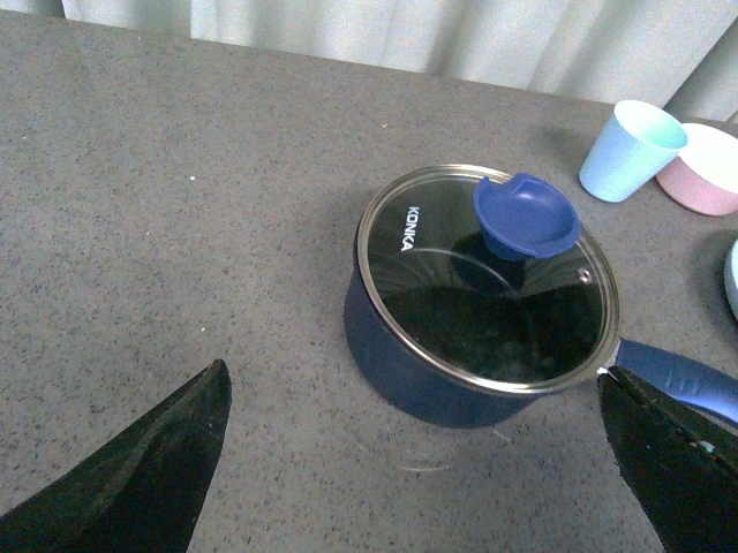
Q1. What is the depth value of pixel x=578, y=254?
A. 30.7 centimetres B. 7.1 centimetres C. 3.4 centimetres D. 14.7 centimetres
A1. A. 30.7 centimetres

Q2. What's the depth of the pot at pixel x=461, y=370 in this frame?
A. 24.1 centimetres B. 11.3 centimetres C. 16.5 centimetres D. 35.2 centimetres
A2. A. 24.1 centimetres

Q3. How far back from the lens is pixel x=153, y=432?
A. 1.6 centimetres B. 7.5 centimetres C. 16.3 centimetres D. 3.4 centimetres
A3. B. 7.5 centimetres

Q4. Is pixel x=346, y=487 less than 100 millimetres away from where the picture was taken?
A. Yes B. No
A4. B. No

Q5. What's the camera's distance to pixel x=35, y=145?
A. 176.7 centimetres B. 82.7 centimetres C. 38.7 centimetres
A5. C. 38.7 centimetres

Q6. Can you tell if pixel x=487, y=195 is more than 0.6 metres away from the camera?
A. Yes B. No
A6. B. No

